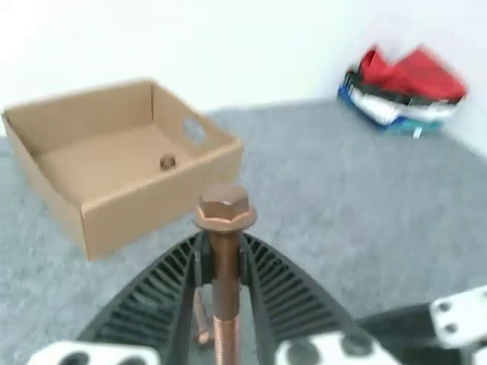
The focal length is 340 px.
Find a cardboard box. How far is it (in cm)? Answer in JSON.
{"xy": [88, 148], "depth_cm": 44.6}
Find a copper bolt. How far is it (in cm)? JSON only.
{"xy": [224, 213], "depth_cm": 10.8}
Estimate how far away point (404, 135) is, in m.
0.648
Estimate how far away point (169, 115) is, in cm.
47.7
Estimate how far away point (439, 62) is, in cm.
67.1
